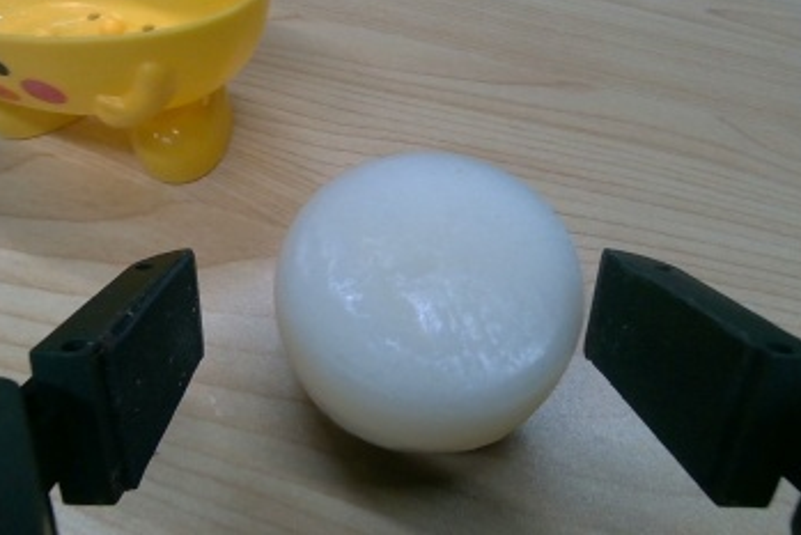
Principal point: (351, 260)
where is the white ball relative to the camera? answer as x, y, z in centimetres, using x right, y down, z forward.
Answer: (1.5, 0.5, 9.5)
